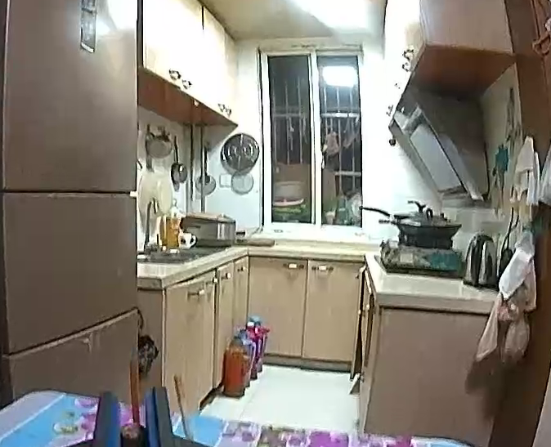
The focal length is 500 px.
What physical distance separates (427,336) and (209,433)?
3.837 feet

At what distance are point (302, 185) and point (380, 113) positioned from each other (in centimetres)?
81.8

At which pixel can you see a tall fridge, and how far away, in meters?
(49,154), 1.038 meters

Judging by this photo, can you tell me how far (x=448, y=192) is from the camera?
8.853 ft

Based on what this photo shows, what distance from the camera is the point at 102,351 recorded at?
1.25 metres

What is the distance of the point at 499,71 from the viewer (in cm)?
186.8

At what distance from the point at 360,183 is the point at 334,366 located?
4.451 ft

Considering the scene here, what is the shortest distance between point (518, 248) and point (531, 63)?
1.969 feet

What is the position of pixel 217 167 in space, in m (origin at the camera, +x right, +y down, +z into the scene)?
(-0.421, -0.415, 3.734)

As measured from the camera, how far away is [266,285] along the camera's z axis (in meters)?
3.27

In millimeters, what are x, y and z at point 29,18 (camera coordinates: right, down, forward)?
(-507, -474, 950)

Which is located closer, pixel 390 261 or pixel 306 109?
pixel 390 261

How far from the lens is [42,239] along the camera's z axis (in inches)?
40.20

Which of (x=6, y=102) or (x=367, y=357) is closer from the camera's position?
(x=6, y=102)

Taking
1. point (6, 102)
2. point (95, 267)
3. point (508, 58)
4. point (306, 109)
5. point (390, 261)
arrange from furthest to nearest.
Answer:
1. point (306, 109)
2. point (390, 261)
3. point (508, 58)
4. point (95, 267)
5. point (6, 102)

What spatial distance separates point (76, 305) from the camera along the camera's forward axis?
1.14 meters

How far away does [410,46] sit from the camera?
6.420 feet

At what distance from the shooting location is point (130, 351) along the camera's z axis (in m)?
1.41
